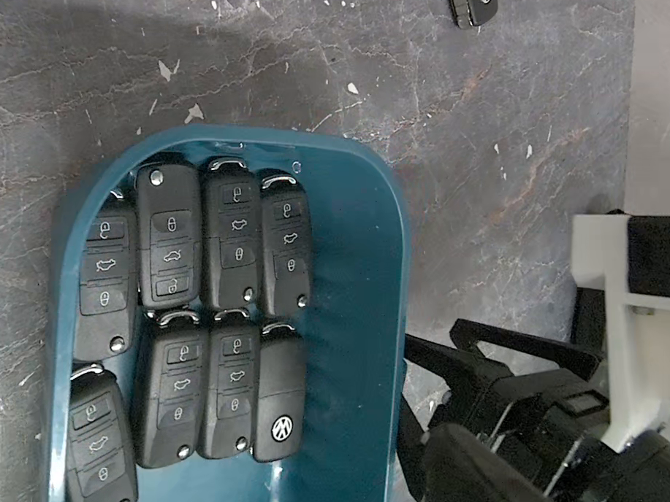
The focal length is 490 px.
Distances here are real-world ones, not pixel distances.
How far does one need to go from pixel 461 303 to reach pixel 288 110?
0.213 m

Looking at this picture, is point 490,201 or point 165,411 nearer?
point 165,411

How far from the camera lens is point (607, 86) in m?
0.542

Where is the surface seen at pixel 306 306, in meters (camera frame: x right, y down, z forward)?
(-0.017, 0.027, 0.274)

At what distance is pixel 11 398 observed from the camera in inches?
7.43

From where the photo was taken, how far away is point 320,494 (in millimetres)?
287

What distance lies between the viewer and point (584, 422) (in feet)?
0.827

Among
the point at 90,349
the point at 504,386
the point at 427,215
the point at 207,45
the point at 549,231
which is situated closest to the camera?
the point at 90,349

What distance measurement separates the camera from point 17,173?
0.174 m

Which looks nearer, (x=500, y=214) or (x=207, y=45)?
(x=207, y=45)

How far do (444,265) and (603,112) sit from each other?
0.259 meters

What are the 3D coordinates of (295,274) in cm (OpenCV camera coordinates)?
(-2.2, 1.1, 25.6)

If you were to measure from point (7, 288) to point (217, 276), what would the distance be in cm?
9.2

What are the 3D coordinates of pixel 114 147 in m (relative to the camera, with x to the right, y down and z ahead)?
(-0.098, -0.043, 0.203)

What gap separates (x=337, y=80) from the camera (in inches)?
11.59

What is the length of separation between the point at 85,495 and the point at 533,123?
41.7 cm

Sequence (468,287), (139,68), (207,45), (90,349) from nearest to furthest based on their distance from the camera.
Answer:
(90,349), (139,68), (207,45), (468,287)

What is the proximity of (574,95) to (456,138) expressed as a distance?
0.175m

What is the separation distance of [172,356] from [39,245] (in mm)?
74

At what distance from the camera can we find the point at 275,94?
0.864 ft

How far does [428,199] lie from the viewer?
1.227 feet

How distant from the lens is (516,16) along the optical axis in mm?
418

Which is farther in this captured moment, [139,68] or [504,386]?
[504,386]
